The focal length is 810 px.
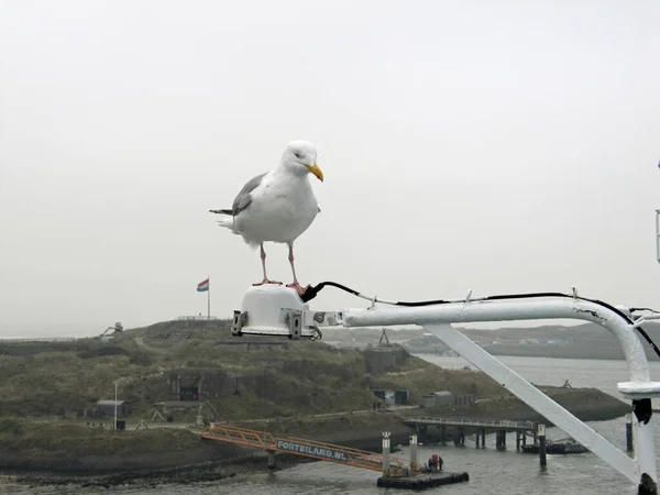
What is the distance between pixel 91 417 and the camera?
219 ft

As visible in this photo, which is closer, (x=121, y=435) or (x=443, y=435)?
(x=121, y=435)

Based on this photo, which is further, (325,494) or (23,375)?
(23,375)

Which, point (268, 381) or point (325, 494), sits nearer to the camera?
point (325, 494)

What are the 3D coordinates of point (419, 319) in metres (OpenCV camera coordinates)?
(0.74, 0.60, 6.69)

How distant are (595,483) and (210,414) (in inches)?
1270

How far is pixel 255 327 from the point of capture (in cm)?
822

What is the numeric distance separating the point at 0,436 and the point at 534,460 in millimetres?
38816

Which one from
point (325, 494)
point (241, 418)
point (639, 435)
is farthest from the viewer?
point (241, 418)

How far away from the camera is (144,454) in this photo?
54.1m

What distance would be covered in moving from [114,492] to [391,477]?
16.3 metres

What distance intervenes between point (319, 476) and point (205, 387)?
2308 centimetres

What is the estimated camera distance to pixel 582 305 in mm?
6145

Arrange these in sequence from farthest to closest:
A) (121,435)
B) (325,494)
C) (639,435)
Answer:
(121,435) > (325,494) > (639,435)

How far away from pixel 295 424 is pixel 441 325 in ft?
203

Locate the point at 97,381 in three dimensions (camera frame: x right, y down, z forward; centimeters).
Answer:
(-2183, 1254, 7594)

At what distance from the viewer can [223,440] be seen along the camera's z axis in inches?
2242

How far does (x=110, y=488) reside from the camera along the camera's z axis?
48.8 meters

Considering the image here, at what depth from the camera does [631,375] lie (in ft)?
19.7

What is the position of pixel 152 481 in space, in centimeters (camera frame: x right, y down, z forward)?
(-1115, 1467, 5081)

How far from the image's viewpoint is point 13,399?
223ft

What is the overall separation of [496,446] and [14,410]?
4008 centimetres

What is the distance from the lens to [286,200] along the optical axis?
904 centimetres
